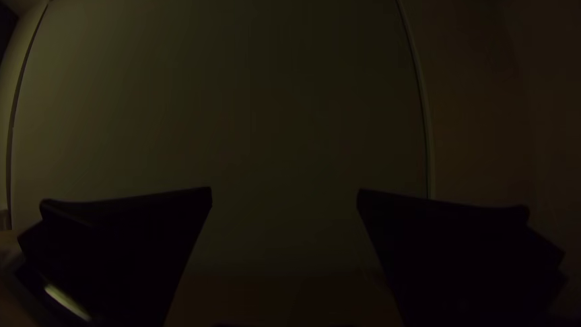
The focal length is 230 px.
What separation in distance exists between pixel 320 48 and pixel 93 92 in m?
0.769

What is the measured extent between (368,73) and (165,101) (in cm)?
61.5

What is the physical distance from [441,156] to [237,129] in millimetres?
646

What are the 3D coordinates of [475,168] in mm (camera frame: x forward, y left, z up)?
(623, -650, -43)

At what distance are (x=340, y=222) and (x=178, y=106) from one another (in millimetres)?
551

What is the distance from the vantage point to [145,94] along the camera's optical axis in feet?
1.853

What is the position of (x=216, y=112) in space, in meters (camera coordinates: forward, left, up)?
(0.591, 0.200, 0.134)

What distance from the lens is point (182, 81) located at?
0.582 m

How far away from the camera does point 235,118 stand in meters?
0.597

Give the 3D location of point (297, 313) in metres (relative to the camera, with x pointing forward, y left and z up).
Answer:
(0.369, -0.015, -0.284)

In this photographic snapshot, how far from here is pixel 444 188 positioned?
642 millimetres

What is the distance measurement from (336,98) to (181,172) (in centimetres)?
47.9

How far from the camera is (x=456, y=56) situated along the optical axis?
0.649m

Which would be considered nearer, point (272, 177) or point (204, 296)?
point (204, 296)

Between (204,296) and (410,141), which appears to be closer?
(204,296)

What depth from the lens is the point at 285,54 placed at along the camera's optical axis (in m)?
0.624

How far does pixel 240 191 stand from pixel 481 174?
0.807 meters

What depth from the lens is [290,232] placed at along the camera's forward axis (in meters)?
0.595

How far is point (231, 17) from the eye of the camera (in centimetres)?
60.8

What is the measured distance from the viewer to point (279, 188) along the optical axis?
600mm

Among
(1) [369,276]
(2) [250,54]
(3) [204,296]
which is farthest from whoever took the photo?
(2) [250,54]

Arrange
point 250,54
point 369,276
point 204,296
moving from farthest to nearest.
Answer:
point 250,54, point 369,276, point 204,296
